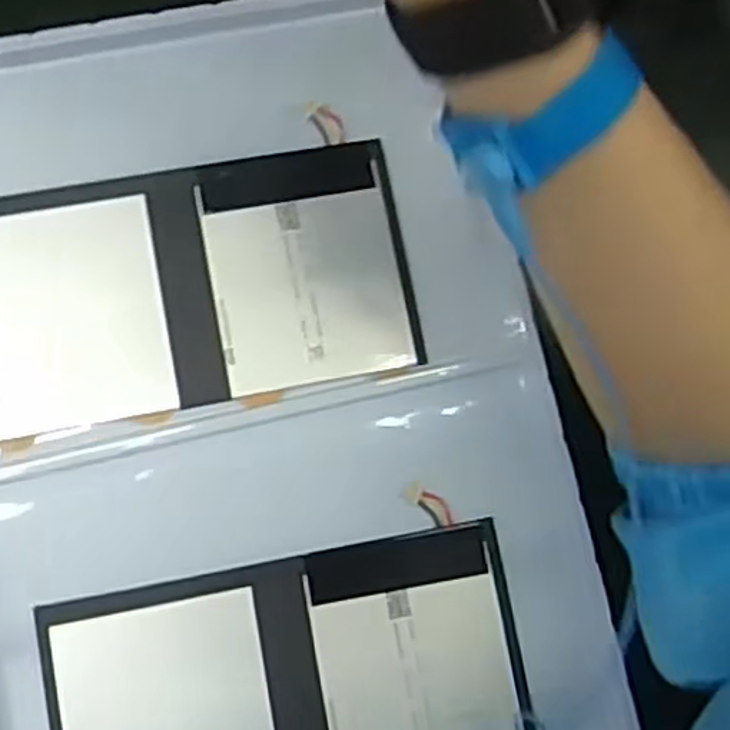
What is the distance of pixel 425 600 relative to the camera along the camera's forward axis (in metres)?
0.35

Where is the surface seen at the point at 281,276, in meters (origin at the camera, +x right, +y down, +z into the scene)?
(-0.033, -0.034, 0.355)

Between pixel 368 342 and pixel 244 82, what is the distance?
114 millimetres

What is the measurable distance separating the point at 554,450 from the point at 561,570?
0.151ft

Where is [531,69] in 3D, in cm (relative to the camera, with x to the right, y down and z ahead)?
(4.5, -8.1, 25.8)

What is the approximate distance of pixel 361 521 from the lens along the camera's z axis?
35.4 cm

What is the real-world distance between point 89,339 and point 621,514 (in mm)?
205

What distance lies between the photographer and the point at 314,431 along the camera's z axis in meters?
0.35

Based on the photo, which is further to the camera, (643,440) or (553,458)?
(553,458)

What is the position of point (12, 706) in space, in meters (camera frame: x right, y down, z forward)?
(-0.126, 0.121, 0.319)

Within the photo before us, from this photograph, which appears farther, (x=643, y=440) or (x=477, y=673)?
(x=477, y=673)

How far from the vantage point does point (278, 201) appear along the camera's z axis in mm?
357

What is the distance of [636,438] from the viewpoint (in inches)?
12.76

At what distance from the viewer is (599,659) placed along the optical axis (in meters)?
0.36

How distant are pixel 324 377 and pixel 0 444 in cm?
12.3

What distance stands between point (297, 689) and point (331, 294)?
149 millimetres

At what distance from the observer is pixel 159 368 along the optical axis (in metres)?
0.34

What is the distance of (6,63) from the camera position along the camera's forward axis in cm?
34.2

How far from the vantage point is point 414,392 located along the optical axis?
0.36 meters

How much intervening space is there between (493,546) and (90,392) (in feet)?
0.54
